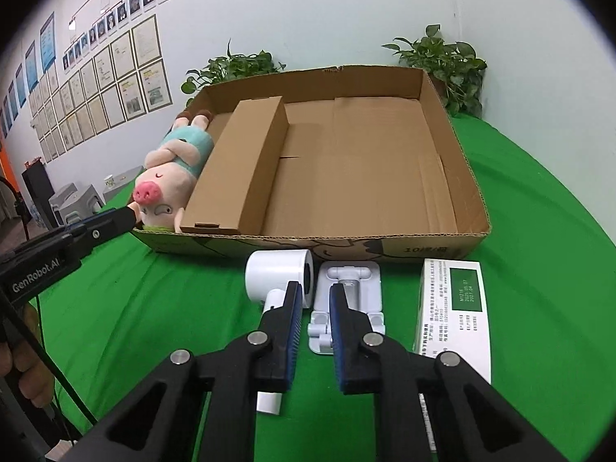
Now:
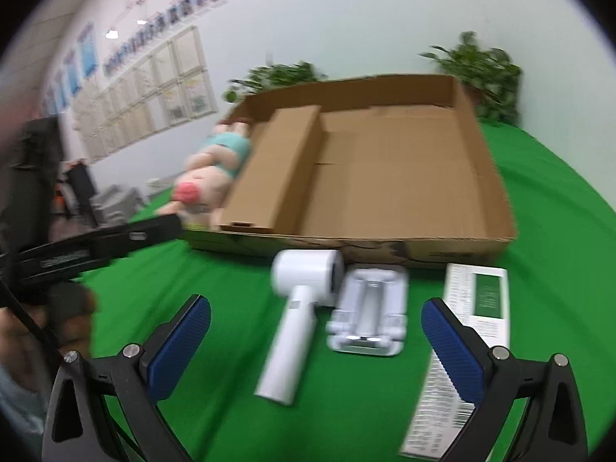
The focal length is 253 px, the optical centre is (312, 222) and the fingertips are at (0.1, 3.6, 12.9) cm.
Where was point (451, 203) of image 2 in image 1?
[421, 197]
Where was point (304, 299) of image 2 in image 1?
[281, 303]
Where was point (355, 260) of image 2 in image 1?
[327, 258]
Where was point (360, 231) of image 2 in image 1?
[330, 229]
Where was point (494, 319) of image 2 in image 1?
[474, 313]
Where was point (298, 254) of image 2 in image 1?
[271, 256]
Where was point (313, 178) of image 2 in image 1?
[278, 172]
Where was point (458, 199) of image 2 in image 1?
[428, 193]
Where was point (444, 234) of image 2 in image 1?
[419, 231]
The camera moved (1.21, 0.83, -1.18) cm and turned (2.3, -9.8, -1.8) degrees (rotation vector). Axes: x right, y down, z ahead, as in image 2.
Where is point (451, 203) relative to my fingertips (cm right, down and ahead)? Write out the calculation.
Same point in image 1: (421, 197)
Lens distortion: too large to triangulate
Estimated depth ~ 27.8 cm
Right of the camera ~ 17.2 cm
Down from the camera ~ -2.4 cm
Offset = (right, down, depth) - fingertips = (17.2, -2.4, 27.8) - (0.1, 3.6, 12.9) = (17.1, -6.0, 14.9) cm
Would closing now pinch that exact spot? no
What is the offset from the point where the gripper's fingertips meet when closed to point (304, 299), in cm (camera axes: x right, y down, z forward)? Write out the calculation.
Same point in image 1: (281, 303)
Lens distortion: too large to triangulate
Estimated depth ~ 20.7 cm
Right of the camera = (x - centre x) * depth / focal length = (304 - 312) * 20.7 / 253 = -0.7 cm
Down from the camera = (y - centre y) * depth / focal length = (299 - 222) * 20.7 / 253 = 6.3 cm
Offset = (right, down, depth) - fingertips = (-0.7, 6.3, 20.7) - (0.1, 3.6, 12.9) = (-0.8, 2.7, 7.8) cm
Would closing now pinch that exact spot? no
